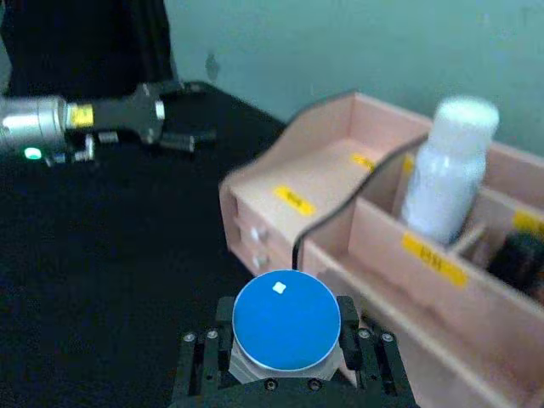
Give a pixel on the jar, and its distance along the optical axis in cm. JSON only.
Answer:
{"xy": [286, 321], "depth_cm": 14.3}

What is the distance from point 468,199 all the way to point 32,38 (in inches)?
37.45

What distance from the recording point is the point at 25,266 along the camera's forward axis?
36.8cm

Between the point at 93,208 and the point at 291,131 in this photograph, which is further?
the point at 93,208

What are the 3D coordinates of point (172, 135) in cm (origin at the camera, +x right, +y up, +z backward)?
(-10.2, 7.2, -34.8)

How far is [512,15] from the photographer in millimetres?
310

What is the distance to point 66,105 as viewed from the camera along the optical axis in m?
0.342

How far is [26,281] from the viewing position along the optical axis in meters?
0.351

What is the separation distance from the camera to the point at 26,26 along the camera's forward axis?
752 millimetres

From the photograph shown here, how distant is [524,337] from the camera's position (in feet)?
0.659

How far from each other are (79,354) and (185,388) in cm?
23.3

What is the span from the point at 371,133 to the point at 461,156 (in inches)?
6.99

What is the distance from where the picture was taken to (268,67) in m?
0.630

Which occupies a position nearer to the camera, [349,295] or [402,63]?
[349,295]

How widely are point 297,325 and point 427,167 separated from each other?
14.6cm

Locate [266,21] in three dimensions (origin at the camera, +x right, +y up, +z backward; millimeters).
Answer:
(-6, 321, -584)

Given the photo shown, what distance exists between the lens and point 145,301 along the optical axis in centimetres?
32.9

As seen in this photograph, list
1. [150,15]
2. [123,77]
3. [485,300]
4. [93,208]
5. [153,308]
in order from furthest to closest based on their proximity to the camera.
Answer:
[123,77] → [150,15] → [93,208] → [153,308] → [485,300]
